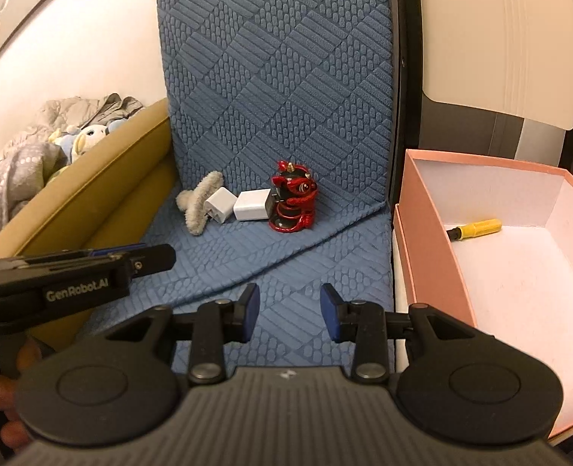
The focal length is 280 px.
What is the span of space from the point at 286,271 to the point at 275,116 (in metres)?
0.210

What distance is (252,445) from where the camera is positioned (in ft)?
0.122

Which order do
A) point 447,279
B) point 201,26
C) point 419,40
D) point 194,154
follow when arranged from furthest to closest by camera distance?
point 194,154 → point 201,26 → point 419,40 → point 447,279

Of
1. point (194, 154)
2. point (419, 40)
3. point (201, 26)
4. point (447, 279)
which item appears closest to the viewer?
point (447, 279)

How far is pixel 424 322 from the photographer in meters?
0.076

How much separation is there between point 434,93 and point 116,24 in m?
1.007

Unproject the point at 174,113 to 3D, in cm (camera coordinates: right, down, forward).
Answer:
(-17.9, -18.7, 39.1)

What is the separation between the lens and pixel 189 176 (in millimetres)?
440

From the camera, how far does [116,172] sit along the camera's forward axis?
0.316 metres

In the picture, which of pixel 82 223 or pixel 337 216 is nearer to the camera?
pixel 82 223

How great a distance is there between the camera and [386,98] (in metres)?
0.311

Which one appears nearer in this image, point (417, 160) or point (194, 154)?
point (417, 160)

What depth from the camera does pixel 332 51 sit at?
298 millimetres

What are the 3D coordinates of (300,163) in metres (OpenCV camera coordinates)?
(0.020, -0.101, 0.397)

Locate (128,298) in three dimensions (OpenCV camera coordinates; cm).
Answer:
(-19.9, 8.5, 30.8)

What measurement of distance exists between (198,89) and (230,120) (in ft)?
0.236

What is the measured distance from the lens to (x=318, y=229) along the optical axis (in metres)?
0.384

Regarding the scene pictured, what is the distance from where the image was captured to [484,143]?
26.49 inches

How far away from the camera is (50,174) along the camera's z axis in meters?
0.392

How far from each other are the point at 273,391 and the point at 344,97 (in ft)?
1.165

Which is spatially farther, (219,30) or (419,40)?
(219,30)

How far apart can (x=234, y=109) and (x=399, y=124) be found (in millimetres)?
232

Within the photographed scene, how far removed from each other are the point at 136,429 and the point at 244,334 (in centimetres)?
5.4
